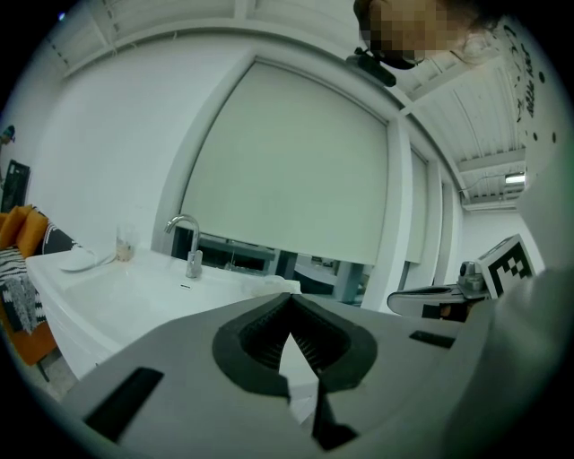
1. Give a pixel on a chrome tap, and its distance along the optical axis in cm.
x=194, y=263, 45.2 cm
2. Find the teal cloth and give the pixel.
not in this picture
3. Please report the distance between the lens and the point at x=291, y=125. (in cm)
83.6 cm
